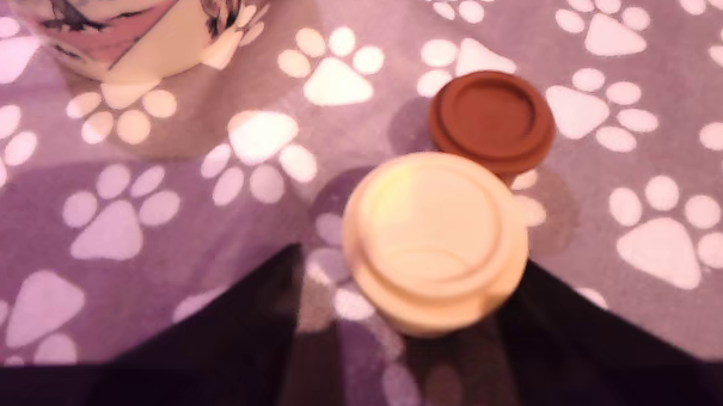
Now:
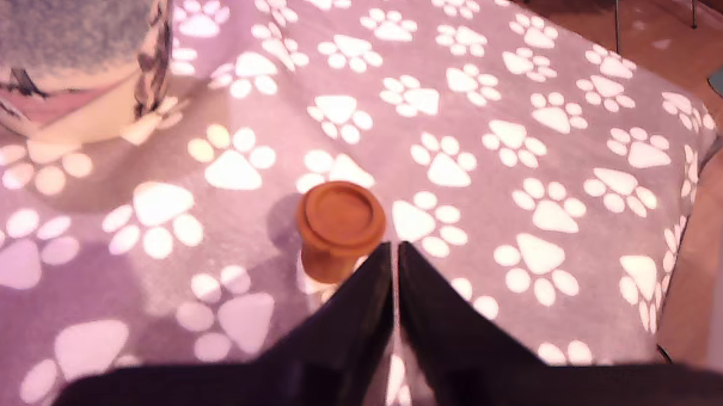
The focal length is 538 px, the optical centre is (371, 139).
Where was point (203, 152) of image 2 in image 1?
[297, 65]
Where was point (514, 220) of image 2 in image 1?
[718, 86]
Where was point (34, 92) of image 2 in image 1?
[86, 25]
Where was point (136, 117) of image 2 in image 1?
[213, 36]
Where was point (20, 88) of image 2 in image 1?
[69, 23]
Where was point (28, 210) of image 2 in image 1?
[116, 166]
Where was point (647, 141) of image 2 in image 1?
out of view
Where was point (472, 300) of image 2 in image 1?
[682, 203]
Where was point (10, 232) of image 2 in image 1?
[101, 193]
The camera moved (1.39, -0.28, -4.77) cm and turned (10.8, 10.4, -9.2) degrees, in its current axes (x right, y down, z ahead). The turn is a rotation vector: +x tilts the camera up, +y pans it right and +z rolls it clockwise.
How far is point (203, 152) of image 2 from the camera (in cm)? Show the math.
Match in image 1: (297, 65)
Lens distortion: small
Corrected for the turn = (297, 65) rotated by (-10.8, -10.4, 9.2) degrees = (200, 147)
Disparity in y = 147 - 152 = -5 px, too small to triangulate
Estimated depth ≈ 21.5 cm
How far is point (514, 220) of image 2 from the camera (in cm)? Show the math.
Match in image 1: (718, 86)
Lens distortion: small
Corrected for the turn = (718, 86) rotated by (-10.8, -10.4, 9.2) degrees = (591, 232)
Disparity in x = 591 - 514 = 77 px
Pixels from centre = 591 - 371 = 220 px
Depth = (focal length * move right - pixels from centre * move ahead) / disparity = (538 * 1.39 - 220 * (-4.77)) / 77 = (747.82 - (-1049.4)) / 77 = 1797.22 / 77 = 23.3 cm
